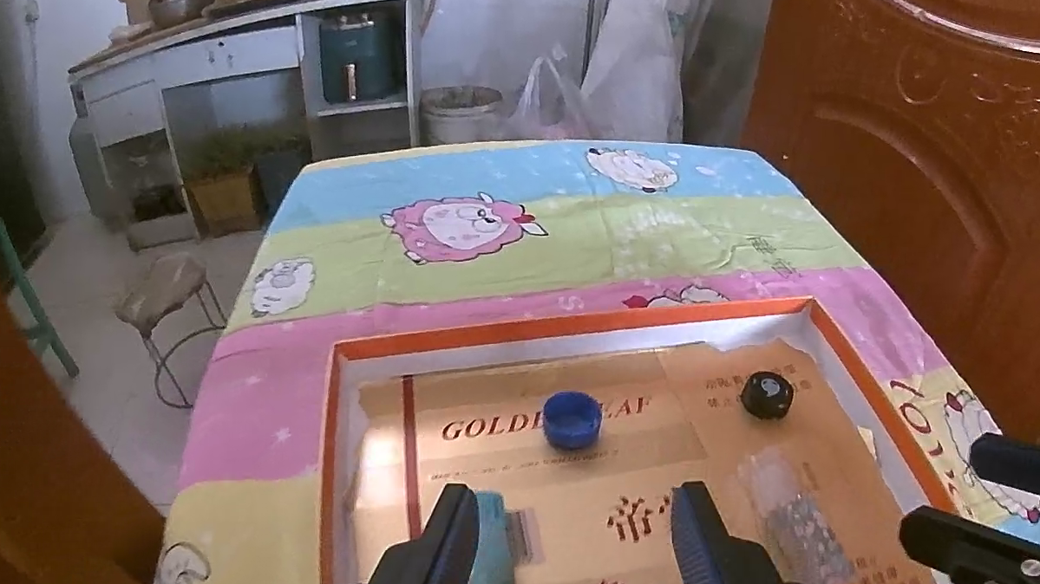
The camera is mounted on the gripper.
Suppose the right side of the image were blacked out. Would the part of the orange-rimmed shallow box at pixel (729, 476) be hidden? Yes
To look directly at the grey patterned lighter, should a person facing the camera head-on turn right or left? Left
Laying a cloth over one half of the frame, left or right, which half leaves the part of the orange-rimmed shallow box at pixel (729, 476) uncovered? Left
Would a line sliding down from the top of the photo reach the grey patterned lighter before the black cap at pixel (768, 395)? No
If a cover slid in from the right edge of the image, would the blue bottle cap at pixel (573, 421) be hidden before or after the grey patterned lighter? After
